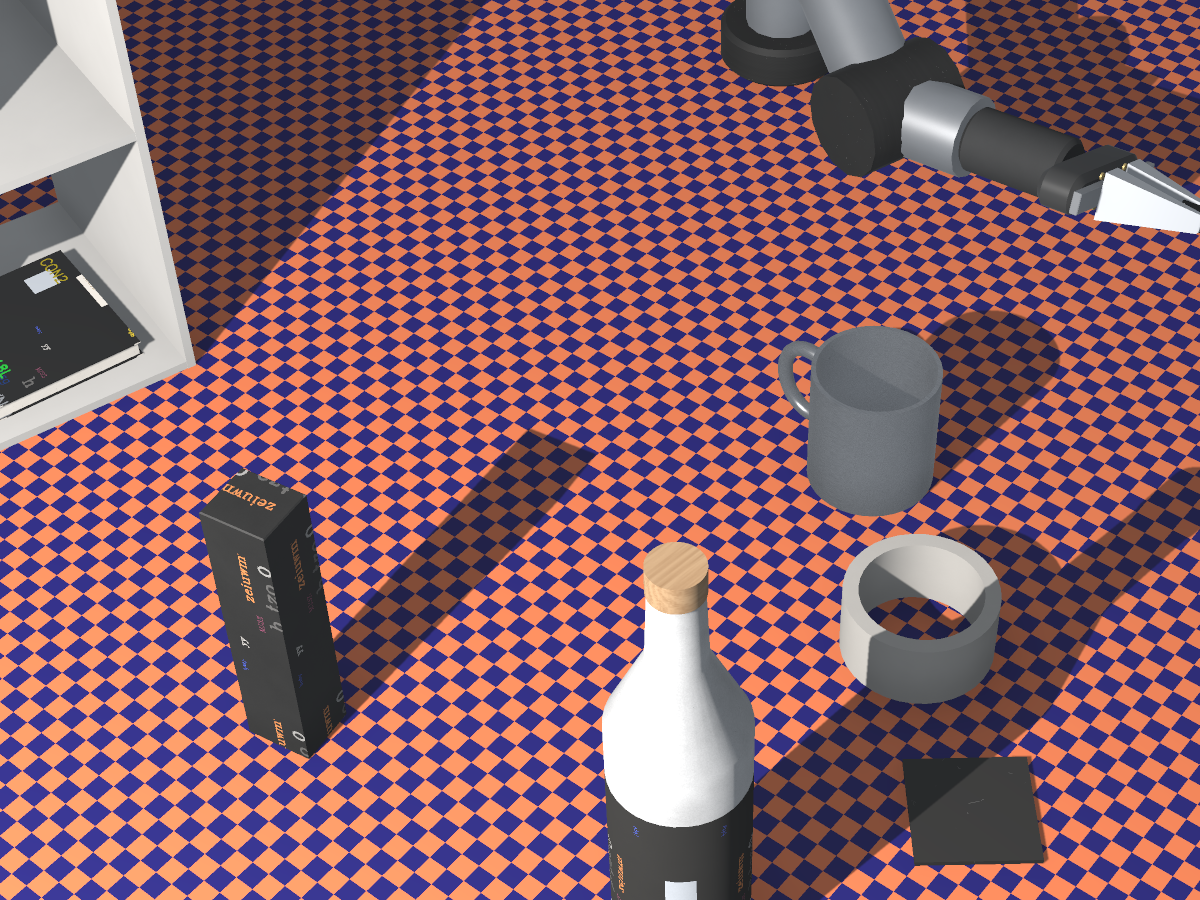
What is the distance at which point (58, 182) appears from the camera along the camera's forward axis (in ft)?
5.530

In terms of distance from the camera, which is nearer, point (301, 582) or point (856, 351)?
point (301, 582)

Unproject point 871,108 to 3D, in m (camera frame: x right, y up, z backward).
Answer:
(0.185, 0.233, -1.527)

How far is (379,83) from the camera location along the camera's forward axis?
182.0 cm

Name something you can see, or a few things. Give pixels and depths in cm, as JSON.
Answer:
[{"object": "tile", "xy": [972, 811], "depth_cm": 128.8}]

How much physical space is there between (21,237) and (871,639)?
0.747 metres

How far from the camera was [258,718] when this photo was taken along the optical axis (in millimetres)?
1334

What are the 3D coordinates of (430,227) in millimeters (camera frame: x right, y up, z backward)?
(-128, 168, -1686)

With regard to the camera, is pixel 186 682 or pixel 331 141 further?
pixel 331 141

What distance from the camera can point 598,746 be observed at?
1.334 metres

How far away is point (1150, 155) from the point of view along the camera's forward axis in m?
1.718

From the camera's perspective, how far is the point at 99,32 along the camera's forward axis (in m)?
1.410

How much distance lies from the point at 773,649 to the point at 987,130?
0.394m

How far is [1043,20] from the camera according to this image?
6.069 feet

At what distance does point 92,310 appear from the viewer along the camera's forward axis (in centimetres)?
160.4

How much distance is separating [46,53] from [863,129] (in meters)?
0.556

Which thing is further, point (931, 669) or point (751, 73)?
point (751, 73)

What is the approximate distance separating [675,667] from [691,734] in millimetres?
39
